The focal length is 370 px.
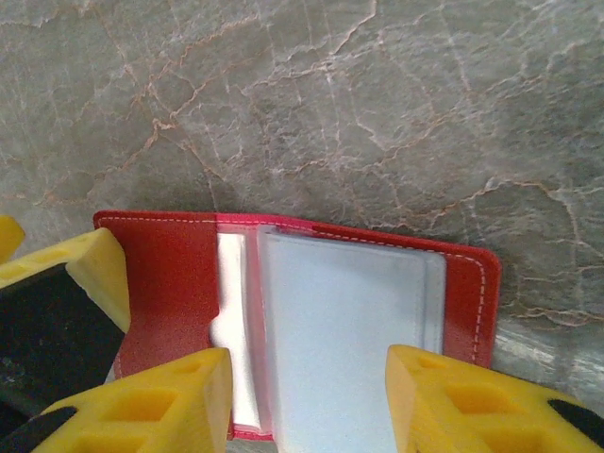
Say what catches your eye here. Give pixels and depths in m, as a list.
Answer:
- pale credit card [339, 330]: 0.122 m

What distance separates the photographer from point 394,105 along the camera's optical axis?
0.347 feet

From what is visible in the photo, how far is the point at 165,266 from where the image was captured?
5.82 inches

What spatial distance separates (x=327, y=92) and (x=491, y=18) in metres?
0.05

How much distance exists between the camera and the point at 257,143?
0.444 ft

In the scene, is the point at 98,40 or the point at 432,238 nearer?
the point at 432,238

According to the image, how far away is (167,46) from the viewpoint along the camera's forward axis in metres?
0.15

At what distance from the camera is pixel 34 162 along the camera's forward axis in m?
0.23

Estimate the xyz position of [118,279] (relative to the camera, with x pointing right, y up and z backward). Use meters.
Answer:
(-0.070, -0.021, -0.137)

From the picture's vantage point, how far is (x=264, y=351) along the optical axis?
13.9 cm

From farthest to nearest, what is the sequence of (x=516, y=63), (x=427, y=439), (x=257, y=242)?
(x=257, y=242)
(x=516, y=63)
(x=427, y=439)

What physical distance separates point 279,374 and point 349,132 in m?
0.09

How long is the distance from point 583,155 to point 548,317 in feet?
0.14

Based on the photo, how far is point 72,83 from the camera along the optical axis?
0.19 m

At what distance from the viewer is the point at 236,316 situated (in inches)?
5.59

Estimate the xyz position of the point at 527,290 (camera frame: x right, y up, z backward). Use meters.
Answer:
(0.060, -0.018, -0.099)

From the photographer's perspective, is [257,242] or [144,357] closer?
[257,242]
